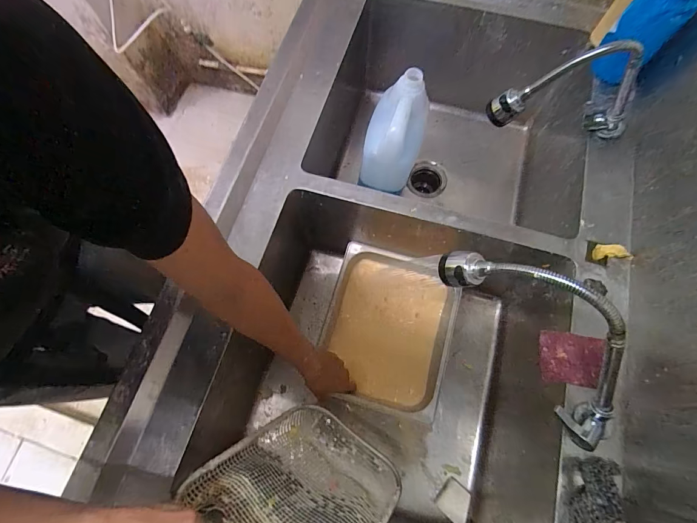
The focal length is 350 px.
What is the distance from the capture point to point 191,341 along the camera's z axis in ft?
1.711

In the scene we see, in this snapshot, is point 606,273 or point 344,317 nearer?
point 606,273

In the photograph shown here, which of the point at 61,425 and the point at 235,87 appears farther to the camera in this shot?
the point at 235,87

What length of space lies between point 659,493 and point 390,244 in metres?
0.544

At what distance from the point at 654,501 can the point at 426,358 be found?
411 millimetres

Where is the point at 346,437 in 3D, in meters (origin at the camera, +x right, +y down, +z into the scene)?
(-0.003, 0.307, 0.603)

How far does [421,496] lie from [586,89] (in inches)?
37.43

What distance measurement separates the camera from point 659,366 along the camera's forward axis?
465mm

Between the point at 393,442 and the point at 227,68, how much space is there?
1792mm

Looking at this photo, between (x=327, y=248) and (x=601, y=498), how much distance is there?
0.668 m

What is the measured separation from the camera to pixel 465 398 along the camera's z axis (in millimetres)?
784

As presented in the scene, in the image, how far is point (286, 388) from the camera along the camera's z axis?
0.794 m

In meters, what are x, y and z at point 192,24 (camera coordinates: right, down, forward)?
(-0.705, -1.072, 1.564)

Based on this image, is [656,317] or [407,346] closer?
[656,317]

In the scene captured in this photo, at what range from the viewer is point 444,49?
36.22 inches

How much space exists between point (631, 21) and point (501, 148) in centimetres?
39.9

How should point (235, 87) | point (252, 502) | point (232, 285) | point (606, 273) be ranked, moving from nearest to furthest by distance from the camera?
point (232, 285) < point (252, 502) < point (606, 273) < point (235, 87)

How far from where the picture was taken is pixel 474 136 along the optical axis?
1.023 m

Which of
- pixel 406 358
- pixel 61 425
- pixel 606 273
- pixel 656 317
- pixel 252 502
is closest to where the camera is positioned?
pixel 252 502

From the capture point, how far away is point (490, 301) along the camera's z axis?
0.846 m

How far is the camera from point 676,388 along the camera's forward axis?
1.411 feet

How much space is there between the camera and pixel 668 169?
0.557 meters

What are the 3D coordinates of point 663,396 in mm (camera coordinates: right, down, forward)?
(408, 175, 446)
